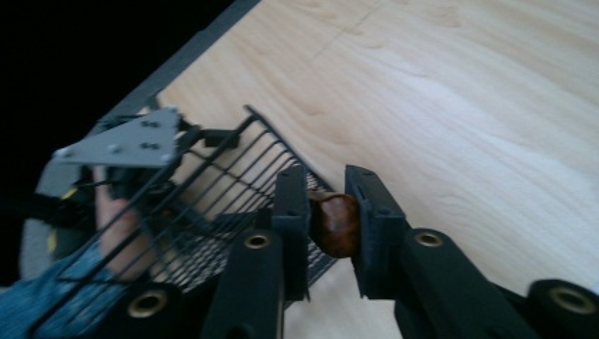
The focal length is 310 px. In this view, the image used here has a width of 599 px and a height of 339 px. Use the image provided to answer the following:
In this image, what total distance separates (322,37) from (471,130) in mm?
202

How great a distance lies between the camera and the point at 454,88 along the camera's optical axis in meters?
0.28

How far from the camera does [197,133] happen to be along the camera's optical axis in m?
0.33

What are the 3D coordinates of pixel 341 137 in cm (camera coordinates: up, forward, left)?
(3.2, 30.9, -4.2)

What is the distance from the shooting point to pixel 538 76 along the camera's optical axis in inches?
10.20

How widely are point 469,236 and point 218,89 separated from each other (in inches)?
13.01

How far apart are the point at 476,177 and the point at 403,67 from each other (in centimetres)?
13.3

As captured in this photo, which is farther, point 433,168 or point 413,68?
point 413,68

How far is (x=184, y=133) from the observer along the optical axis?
12.55 inches

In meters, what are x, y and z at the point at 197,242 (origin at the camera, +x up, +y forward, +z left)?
(-0.065, 0.272, 0.090)

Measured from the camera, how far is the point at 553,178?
229mm

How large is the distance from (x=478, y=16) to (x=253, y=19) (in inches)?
11.03

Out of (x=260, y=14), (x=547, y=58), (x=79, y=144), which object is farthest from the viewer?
(x=260, y=14)

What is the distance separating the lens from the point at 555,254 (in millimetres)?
212

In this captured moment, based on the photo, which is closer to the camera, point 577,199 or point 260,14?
point 577,199

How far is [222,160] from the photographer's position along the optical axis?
1.208 feet

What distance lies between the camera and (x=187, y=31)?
3.648 ft

